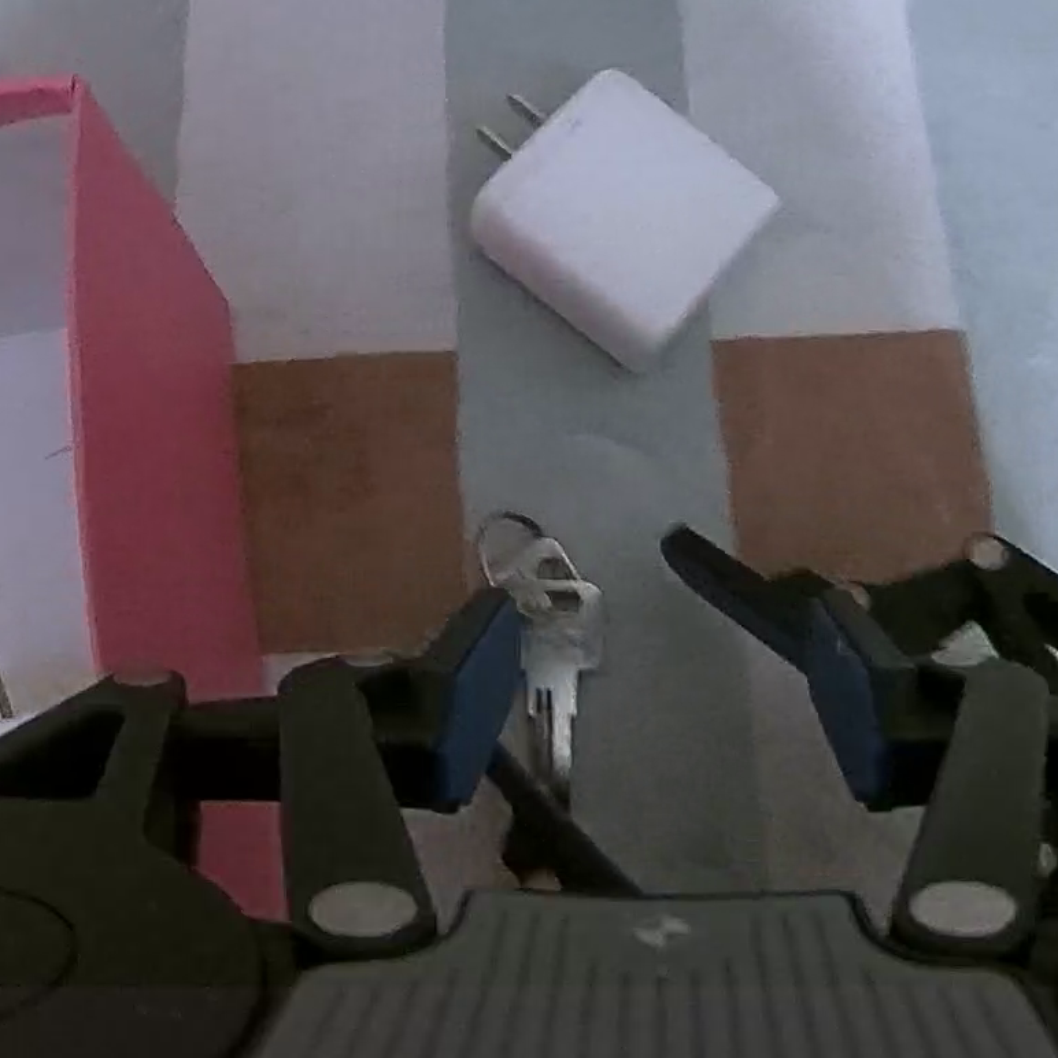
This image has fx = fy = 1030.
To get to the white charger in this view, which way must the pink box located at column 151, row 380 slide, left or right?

Right

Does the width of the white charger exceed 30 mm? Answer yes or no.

Yes

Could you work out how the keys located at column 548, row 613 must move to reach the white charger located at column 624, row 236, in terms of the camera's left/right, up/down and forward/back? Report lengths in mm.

17 mm right, 86 mm up, 1 mm forward

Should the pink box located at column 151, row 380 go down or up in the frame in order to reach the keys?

Down

